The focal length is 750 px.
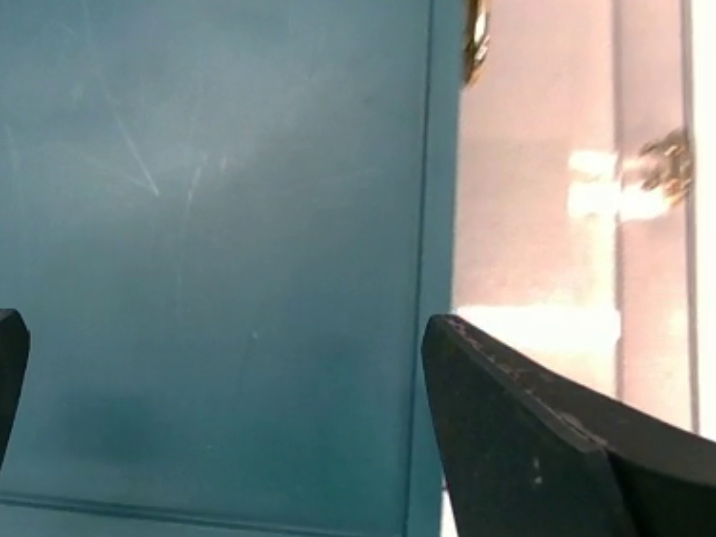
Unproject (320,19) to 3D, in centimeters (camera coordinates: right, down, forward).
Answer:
(-1.0, -6.4, 19.0)

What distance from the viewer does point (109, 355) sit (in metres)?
0.175

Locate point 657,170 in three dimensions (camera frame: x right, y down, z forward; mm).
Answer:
(157, -52, 418)

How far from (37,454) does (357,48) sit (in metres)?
0.128

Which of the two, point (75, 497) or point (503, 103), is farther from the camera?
point (503, 103)

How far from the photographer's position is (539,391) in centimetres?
10.6

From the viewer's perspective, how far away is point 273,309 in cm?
18.0

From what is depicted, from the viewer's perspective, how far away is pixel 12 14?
0.184 m

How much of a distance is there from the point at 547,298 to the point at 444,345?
0.291 meters

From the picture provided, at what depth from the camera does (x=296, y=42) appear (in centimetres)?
18.9

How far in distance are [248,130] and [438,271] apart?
0.058m

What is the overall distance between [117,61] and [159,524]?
0.380 ft

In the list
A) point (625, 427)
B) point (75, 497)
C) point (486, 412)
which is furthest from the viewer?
point (75, 497)

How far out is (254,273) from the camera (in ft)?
0.592

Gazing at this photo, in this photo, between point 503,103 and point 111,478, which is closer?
point 111,478

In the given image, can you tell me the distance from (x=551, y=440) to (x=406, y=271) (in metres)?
0.091

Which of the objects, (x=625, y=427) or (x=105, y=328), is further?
(x=105, y=328)

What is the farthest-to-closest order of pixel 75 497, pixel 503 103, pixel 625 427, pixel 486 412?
pixel 503 103
pixel 75 497
pixel 486 412
pixel 625 427

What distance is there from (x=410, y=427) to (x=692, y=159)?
27.2cm

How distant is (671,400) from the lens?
0.418m

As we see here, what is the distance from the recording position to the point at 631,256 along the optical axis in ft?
1.401

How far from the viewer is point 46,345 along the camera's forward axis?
0.572ft

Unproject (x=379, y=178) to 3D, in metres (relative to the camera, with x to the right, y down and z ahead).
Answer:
(0.005, -0.022, 0.186)
